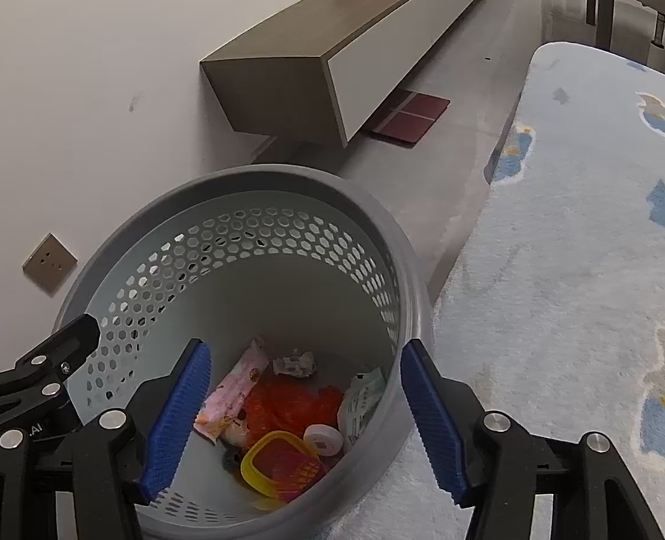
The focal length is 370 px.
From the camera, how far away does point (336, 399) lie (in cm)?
37.6

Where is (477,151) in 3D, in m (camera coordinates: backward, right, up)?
(-0.883, 0.387, 0.307)

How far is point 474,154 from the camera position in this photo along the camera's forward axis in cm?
88.0

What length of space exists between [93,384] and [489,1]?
2503mm

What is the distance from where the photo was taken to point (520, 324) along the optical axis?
17.8 centimetres

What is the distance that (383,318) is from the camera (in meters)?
0.266

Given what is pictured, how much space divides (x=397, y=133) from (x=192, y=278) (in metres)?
0.809

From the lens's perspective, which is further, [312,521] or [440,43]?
[440,43]

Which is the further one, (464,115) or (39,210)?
(464,115)

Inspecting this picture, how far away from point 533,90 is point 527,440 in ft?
1.145

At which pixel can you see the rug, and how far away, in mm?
[603,274], 180 mm

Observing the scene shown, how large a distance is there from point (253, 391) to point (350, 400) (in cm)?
10.6

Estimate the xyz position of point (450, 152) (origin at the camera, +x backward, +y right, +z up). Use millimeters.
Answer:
(-899, 314, 306)

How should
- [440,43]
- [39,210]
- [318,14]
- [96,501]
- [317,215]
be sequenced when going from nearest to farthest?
[96,501], [317,215], [39,210], [318,14], [440,43]

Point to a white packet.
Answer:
[362, 403]

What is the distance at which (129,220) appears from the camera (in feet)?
0.875

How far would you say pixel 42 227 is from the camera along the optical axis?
1.674 ft

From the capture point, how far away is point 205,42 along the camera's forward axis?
65.6 cm

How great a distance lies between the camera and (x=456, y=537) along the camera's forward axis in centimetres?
12.6
